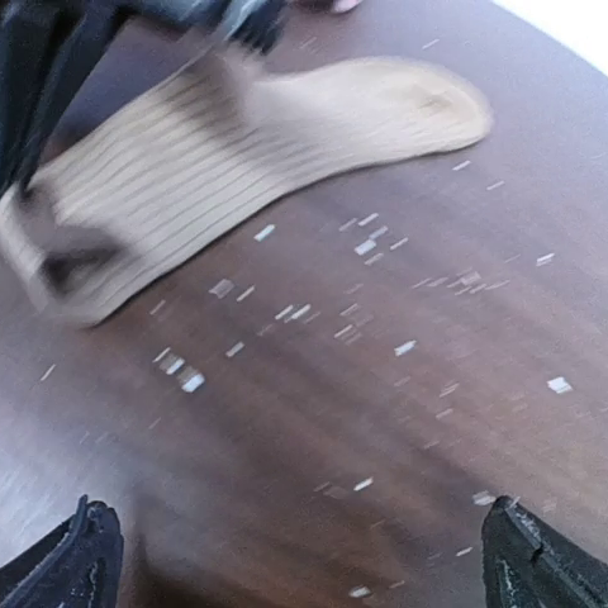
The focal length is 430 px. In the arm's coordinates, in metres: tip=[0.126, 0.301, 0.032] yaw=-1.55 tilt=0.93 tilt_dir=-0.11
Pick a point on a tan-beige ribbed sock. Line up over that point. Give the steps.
Tan-beige ribbed sock: at (227, 136)
Where the gripper would land: (284, 528)
Offset right in the image ≈ -0.027 m
Offset up in the image ≈ 0.162 m
Image right, in the arm's axes = (cos(yaw), sin(yaw)) = (cos(-1.55), sin(-1.55)) = (0.021, -1.000)
Image up, in the arm's axes = (-sin(yaw), cos(yaw)) = (1.000, 0.021)
Move = offset right · image right + offset up · image up = -0.027 · (0.021, -1.000) + 0.162 · (1.000, 0.021) = (0.161, 0.030) m
Target = tip + move = (0.126, 0.301) + (0.161, 0.030) = (0.287, 0.331) m
Length of the move = √(0.161² + 0.030²) = 0.164 m
Lined up to begin with (within 0.02 m)? 0.164 ≥ 0.02, so no
